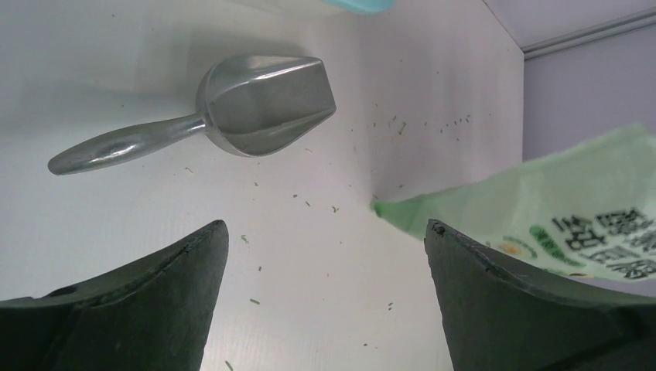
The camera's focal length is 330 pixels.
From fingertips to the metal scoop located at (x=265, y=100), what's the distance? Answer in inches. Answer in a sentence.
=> The gap from the gripper tips to the metal scoop located at (x=265, y=100) is around 7.8 inches.
